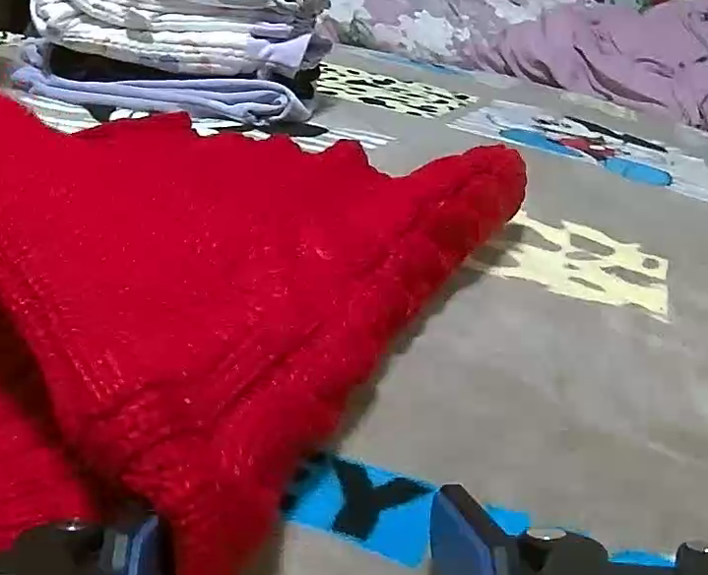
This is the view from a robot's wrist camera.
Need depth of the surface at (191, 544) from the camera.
Somewhere near 11.7 cm.
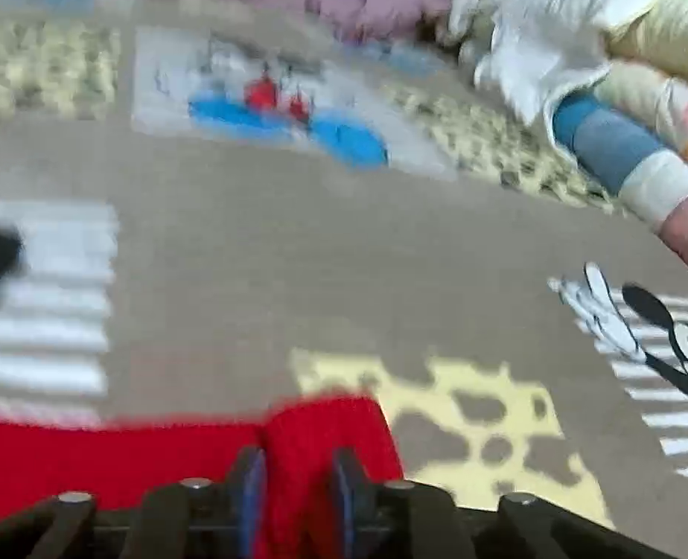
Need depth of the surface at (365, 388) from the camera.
Somewhere near 24.3 cm.
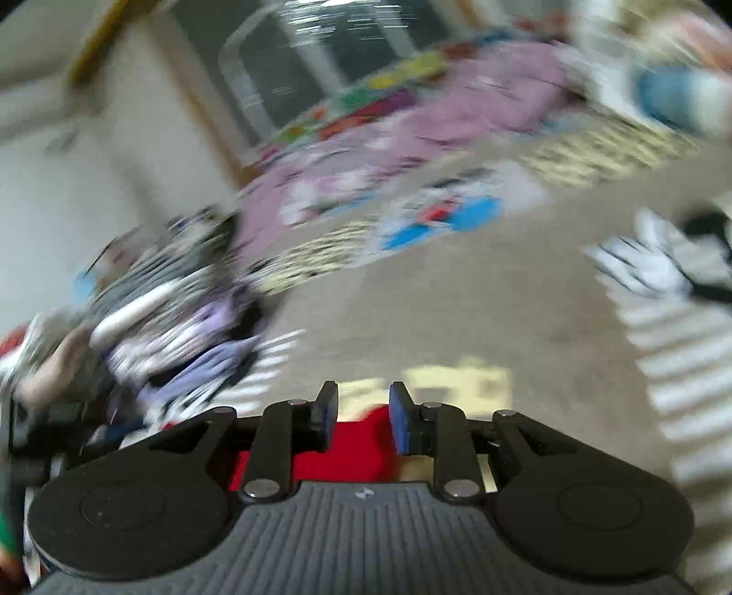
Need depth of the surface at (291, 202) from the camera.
Somewhere near 127.9 cm.
